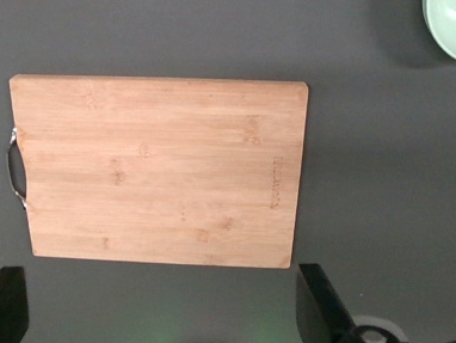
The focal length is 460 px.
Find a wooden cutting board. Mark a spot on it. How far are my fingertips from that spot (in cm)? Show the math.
Where the fingertips would meet: at (163, 294), depth ~ 16.4 cm
Wooden cutting board: at (177, 171), depth ~ 54.0 cm
Ahead = object depth - fingertip depth = 54.0 - 16.4 = 37.6 cm
Right of the fingertips ~ -0.7 cm
Down from the fingertips ~ -0.2 cm
Straight-line distance = sqrt(ahead**2 + right**2 + down**2) = sqrt(37.6**2 + (-0.7)**2 + (-0.2)**2) = 37.6 cm
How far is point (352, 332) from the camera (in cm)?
11.1
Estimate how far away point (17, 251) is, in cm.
60.8
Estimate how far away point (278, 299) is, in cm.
60.8
